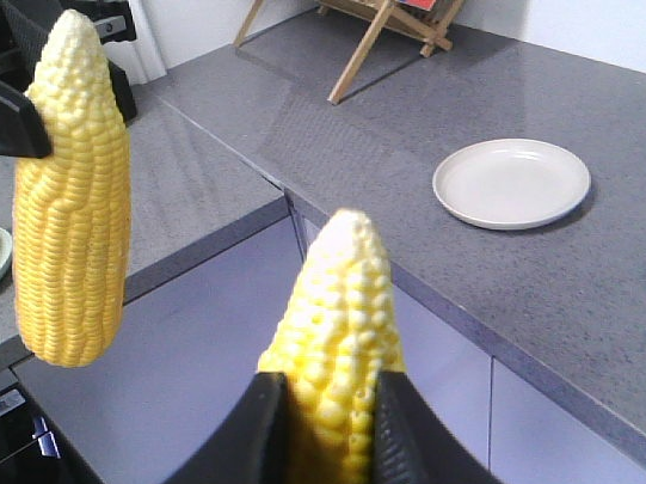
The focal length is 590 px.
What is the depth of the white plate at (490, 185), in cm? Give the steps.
True size: about 20.4 cm
Edge pixels: (432, 185), (591, 185)
Apparent size = 591 - 432 = 159 px
Distance from the camera = focal length * true size / apparent size = 590 * 20.4 / 159 = 75.7 cm
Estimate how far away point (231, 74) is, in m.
1.31
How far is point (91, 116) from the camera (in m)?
0.21
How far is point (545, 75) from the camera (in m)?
1.04
